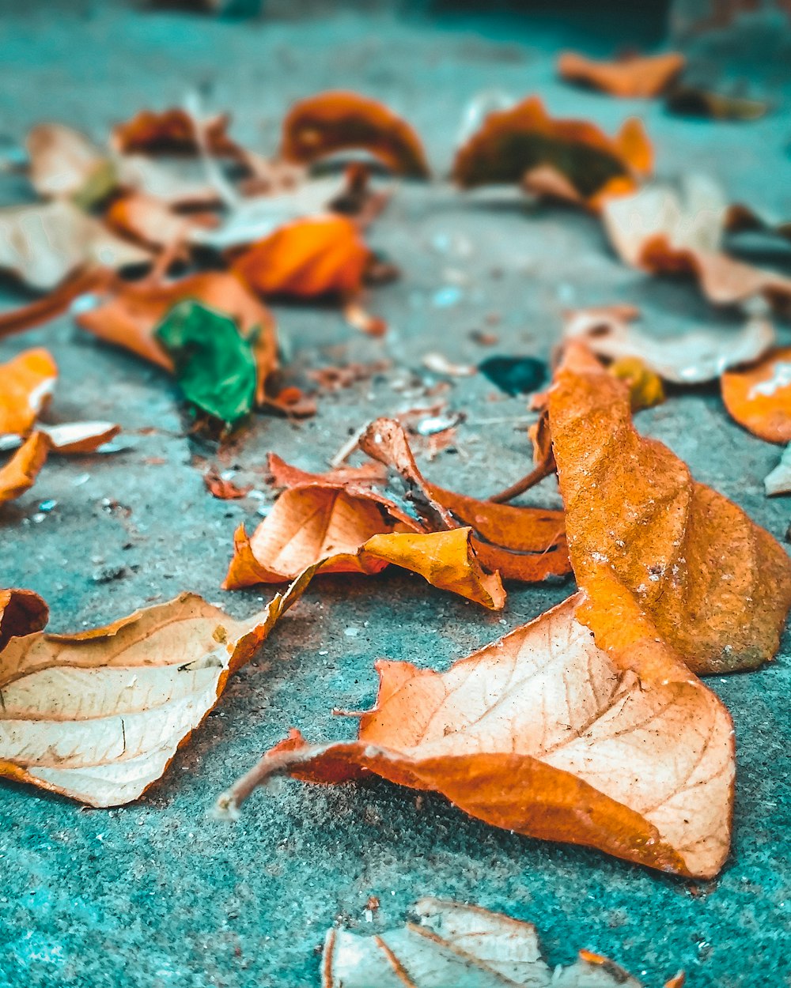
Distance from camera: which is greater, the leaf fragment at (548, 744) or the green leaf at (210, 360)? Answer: The green leaf
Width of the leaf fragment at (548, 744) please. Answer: Roughly 0.044m
